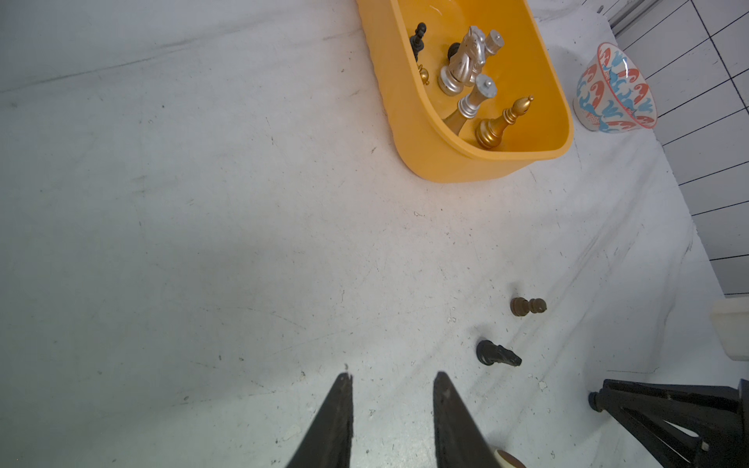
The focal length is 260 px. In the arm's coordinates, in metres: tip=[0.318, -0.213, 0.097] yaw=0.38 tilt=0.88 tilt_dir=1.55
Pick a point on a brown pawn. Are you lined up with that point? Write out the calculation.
Brown pawn: at (521, 306)
Spot straight below the gripper: (332, 360)
Gap right in the picture ≈ 0.159 m
Gap up in the picture ≈ 0.034 m
Picture right, in the arm's axes = (cos(yaw), sin(yaw)) = (cos(0.38), sin(0.38)) = (0.929, 0.371)
Picture up, in the arm's axes = (-sin(yaw), cos(yaw)) = (-0.371, 0.929)
Move = gap right × picture right + gap up × picture up = 0.159 × (0.929, 0.371) + 0.034 × (-0.371, 0.929) = (0.135, 0.091) m
New position = tip + move = (0.318, -0.213) + (0.135, 0.091) = (0.453, -0.122) m
Length of the move = √(0.135² + 0.091²) = 0.163 m
Lined up (within 0.02 m)? 0.163 ≥ 0.02, so no
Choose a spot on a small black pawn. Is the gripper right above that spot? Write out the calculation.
Small black pawn: at (419, 30)
Spot straight below the gripper: (332, 360)
Gap right in the picture ≈ 0.055 m
Gap up in the picture ≈ 0.262 m
Picture right, in the arm's axes = (cos(yaw), sin(yaw)) = (cos(0.38), sin(0.38)) = (0.929, 0.371)
Picture up, in the arm's axes = (-sin(yaw), cos(yaw)) = (-0.371, 0.929)
Move = gap right × picture right + gap up × picture up = 0.055 × (0.929, 0.371) + 0.262 × (-0.371, 0.929) = (-0.046, 0.264) m
New position = tip + move = (0.318, -0.213) + (-0.046, 0.264) = (0.272, 0.051) m
Length of the move = √((-0.046)² + 0.264²) = 0.268 m
Lined up (within 0.02 m)? 0.268 ≥ 0.02, so no
